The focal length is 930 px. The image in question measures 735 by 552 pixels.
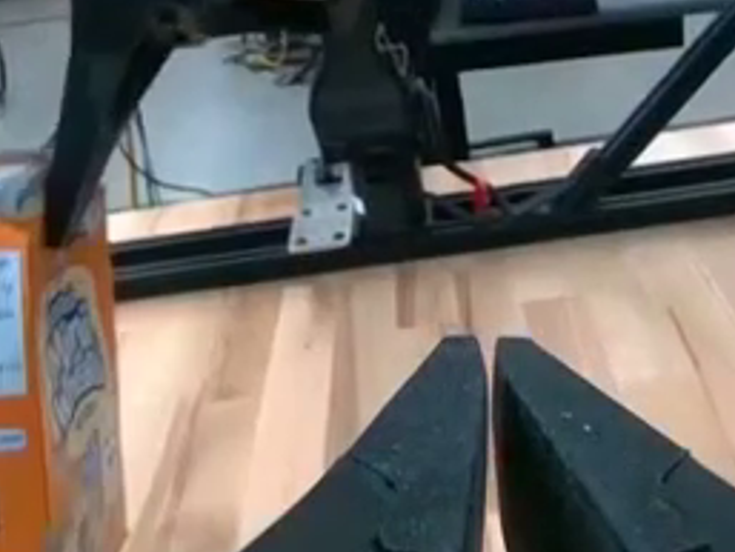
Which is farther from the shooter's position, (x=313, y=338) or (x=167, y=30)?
(x=313, y=338)

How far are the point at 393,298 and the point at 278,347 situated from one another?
0.301 feet

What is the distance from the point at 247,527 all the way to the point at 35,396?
292 mm

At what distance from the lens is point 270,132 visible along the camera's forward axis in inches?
132.85

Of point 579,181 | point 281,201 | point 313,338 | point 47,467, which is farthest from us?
point 281,201

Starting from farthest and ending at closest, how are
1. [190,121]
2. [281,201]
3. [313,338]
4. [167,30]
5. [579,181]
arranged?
[190,121]
[281,201]
[579,181]
[313,338]
[167,30]

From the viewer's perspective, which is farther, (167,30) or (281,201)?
(281,201)

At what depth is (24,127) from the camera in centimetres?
389.2

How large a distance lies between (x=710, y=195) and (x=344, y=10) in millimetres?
520

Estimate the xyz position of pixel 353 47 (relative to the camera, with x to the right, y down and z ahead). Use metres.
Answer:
(-0.010, -0.160, 0.639)

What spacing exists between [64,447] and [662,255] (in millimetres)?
519

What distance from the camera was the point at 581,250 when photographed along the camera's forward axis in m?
0.70

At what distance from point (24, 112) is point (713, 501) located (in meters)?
4.33

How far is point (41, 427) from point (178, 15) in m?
0.12

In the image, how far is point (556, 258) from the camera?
27.35 inches

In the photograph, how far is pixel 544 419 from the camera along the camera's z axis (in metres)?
0.08

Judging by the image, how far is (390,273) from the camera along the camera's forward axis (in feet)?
2.36

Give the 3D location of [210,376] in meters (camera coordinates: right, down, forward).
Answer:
(-0.106, 0.067, 0.637)

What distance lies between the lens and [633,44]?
1045 mm

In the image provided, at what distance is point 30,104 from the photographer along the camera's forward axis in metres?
4.16

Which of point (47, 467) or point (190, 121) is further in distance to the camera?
point (190, 121)

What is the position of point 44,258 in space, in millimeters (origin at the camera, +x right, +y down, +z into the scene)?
(-82, -5, 240)

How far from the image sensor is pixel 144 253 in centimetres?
78.6
